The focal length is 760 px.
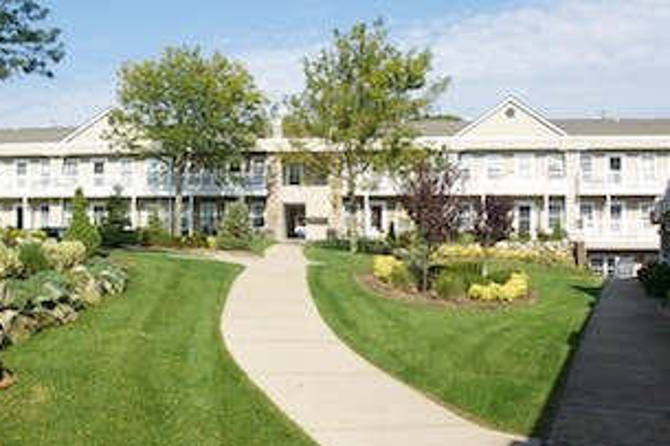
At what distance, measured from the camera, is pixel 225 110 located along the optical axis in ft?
123

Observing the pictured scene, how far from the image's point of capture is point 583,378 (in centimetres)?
1093

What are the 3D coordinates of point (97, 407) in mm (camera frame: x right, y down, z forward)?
(-2193, 1704, 6728)

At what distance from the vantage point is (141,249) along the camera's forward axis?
90.5 feet

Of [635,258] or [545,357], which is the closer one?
[545,357]

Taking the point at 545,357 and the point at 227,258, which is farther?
the point at 227,258

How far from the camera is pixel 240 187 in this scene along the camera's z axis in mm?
46315

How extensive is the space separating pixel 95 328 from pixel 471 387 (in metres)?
5.06

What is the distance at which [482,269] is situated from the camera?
23.2 m

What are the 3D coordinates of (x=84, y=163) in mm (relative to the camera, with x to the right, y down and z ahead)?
(-16009, -3772, 46770)

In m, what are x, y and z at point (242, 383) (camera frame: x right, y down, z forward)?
(-1.11, 1.91, 8.86)

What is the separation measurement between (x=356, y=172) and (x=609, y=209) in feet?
59.8

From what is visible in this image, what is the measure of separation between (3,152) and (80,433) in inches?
1777

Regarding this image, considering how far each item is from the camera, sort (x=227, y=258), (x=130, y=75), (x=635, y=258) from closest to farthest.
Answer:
(x=227, y=258) → (x=130, y=75) → (x=635, y=258)

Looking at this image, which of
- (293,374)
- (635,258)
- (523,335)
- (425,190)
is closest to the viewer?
(293,374)

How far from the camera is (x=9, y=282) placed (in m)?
10.4

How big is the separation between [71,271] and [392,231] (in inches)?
1113

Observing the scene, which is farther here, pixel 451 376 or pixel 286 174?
pixel 286 174

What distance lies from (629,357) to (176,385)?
26.1ft

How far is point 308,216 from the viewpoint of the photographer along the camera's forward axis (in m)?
46.7

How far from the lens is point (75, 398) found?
269 inches

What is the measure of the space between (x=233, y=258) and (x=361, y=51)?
421 inches

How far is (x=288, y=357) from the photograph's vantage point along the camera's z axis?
10949 millimetres
